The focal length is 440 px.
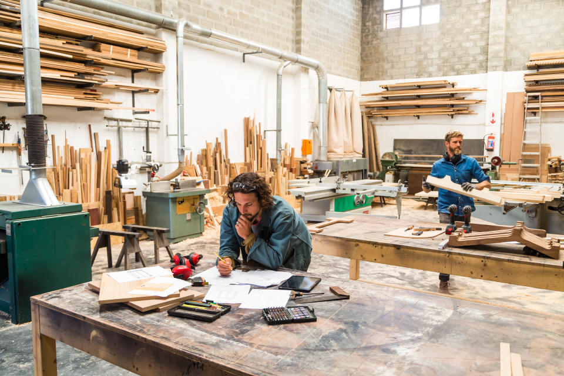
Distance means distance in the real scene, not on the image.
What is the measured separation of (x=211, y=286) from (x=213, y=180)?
15.7 ft

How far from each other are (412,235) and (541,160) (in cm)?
696

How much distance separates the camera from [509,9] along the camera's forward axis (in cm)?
894

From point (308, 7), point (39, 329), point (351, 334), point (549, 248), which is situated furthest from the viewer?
point (308, 7)

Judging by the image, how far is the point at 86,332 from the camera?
157cm

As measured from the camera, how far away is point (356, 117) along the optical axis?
9.51 metres

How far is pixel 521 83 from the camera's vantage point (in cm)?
876

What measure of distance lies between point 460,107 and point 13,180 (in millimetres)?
8265

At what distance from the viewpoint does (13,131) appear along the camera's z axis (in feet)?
15.0

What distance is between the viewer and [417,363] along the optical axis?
125 cm

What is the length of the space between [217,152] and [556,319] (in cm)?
562

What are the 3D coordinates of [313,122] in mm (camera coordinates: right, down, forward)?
(625, -1303, 8781)

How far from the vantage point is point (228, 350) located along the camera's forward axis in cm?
132

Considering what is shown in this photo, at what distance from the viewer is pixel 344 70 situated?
389 inches

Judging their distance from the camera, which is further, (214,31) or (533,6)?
(533,6)

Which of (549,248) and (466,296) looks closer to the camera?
(549,248)

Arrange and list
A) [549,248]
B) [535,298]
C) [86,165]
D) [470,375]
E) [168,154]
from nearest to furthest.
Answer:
[470,375], [549,248], [535,298], [86,165], [168,154]

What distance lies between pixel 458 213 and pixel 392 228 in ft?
2.69

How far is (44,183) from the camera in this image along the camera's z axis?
3.23 m

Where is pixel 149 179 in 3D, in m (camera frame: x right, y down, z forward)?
(-1.69, -0.11, 5.62)

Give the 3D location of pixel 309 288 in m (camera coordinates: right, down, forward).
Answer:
(0.11, 0.42, 1.84)

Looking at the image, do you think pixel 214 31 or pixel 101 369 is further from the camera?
pixel 214 31

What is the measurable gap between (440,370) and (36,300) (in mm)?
1499
